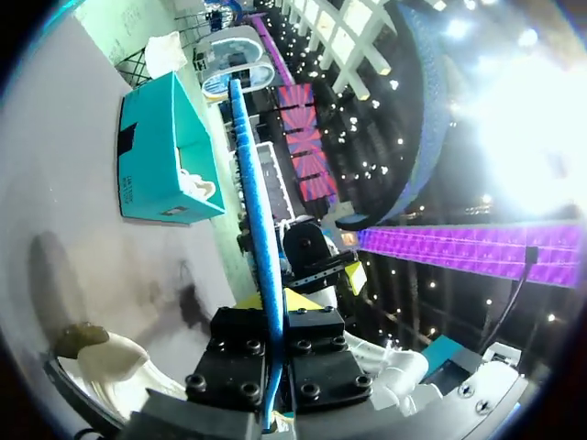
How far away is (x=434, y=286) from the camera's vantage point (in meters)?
3.925

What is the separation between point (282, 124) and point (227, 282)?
6.786 metres

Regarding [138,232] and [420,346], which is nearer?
[138,232]

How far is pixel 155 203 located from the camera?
0.282 meters

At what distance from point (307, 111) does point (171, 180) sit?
24.255 feet

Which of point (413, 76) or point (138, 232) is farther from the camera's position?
point (413, 76)

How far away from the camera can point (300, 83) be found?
6.176 metres

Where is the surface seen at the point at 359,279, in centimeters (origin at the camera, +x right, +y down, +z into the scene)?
(7.9, 6.5, 19.3)

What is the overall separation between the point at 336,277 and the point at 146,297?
335 mm

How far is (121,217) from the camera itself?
0.258m

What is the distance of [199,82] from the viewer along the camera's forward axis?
3.875 m

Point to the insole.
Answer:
[252,183]

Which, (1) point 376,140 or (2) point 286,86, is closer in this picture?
(1) point 376,140

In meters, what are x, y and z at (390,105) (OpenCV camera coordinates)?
(2.553, -2.814, 3.706)

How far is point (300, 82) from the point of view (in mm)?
6293

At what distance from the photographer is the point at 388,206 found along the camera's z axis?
4731mm

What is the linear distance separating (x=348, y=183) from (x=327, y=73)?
4.151 m

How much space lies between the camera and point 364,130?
16.722 ft
